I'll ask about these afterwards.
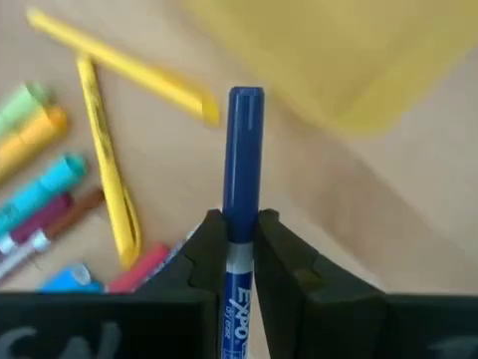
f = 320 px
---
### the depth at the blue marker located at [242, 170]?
4.0 inches

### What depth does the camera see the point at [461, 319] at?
1.4 inches

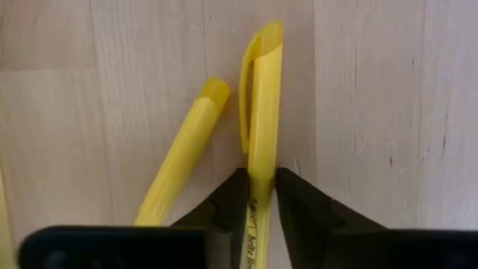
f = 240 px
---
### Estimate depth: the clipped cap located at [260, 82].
3.4 inches

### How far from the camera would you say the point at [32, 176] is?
4.0 inches

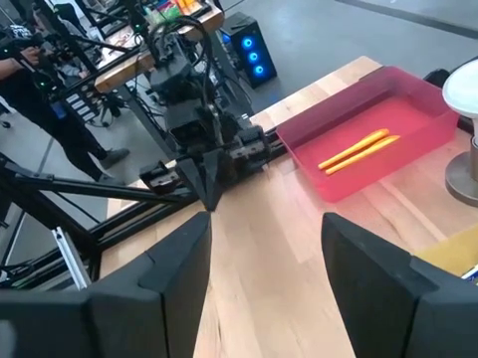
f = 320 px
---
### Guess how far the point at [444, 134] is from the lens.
19.8 inches

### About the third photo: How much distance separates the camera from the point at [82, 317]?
1.3 inches

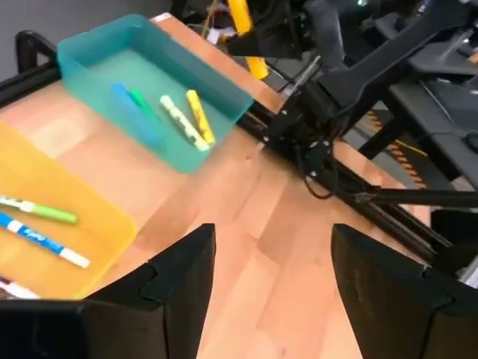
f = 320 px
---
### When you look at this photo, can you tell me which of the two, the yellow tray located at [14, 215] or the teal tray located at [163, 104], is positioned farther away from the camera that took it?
the teal tray

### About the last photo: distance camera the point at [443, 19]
20.4 inches

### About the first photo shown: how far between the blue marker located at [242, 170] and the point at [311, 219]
5.0 inches

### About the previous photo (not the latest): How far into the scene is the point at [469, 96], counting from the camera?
13.8 inches

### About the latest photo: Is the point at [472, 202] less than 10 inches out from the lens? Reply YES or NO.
NO

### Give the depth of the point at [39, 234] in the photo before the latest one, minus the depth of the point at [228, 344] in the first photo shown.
97.4 inches

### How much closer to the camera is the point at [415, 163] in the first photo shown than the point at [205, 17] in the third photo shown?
59.8 inches

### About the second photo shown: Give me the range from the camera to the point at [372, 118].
3.9 inches

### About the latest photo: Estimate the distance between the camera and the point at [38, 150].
13.2 inches

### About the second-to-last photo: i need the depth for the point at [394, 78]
24.8 inches

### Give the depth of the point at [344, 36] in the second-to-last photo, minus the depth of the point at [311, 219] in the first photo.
100.9 inches

